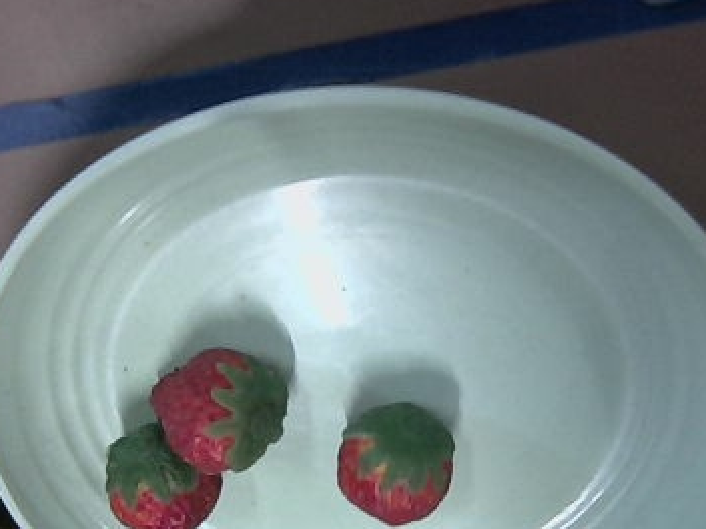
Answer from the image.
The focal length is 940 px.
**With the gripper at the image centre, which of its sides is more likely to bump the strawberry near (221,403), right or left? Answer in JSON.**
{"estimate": "left"}

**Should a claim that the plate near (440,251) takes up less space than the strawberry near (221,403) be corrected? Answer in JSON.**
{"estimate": "yes"}

